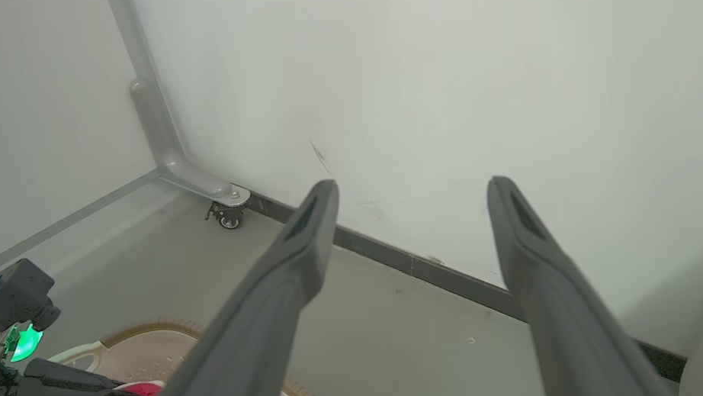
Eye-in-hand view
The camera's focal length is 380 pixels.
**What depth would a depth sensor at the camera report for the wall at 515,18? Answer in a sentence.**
The wall at 515,18 sits 306 millimetres from the camera.

